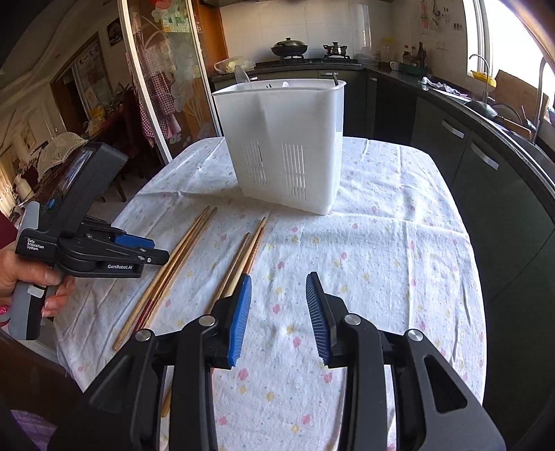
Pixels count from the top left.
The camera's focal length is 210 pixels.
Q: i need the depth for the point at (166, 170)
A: Approx. 433 millimeters
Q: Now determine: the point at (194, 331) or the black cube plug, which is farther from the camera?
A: I can't answer that: there isn't a black cube plug in the photo.
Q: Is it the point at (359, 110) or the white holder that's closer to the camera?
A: The white holder
